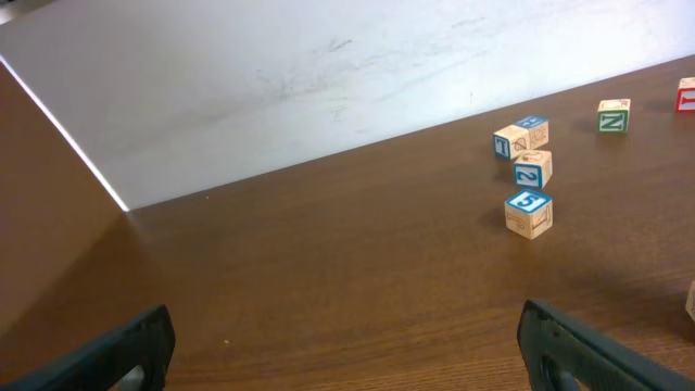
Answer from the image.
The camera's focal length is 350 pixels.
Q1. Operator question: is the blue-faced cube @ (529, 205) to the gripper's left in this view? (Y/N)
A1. N

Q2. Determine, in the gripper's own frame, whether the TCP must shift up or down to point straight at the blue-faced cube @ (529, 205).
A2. down

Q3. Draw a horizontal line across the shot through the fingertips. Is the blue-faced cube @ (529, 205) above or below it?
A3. above

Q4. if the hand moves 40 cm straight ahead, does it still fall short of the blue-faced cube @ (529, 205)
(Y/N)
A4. N

